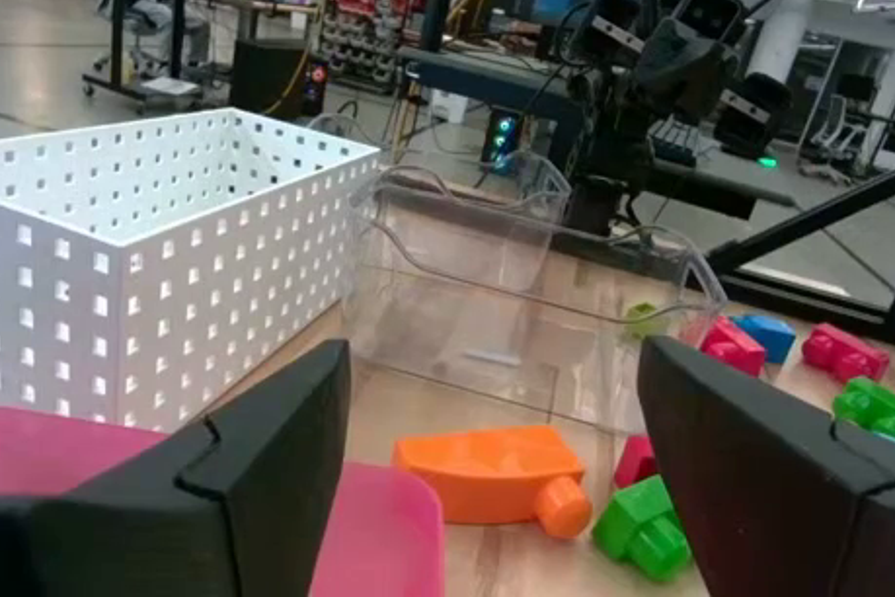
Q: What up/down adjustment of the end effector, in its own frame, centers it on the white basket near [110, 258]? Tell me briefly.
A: You'd move 3.5 cm down.
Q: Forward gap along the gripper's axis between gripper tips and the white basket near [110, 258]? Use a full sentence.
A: The gripper's remaining advance to be level with the white basket near [110, 258] is 14.5 cm.
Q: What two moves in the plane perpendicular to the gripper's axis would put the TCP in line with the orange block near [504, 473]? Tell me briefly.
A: Go 2.0 cm to the right and 15.7 cm down.
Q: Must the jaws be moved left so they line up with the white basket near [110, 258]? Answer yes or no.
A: Yes.
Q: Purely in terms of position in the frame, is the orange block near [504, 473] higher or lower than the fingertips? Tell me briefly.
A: In the frame, the orange block near [504, 473] appears lower than the fingertips.
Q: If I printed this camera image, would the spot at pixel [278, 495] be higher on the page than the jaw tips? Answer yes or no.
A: No.
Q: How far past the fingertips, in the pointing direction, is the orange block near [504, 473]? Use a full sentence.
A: To be level with the orange block near [504, 473], the gripper must still advance 16.3 cm.
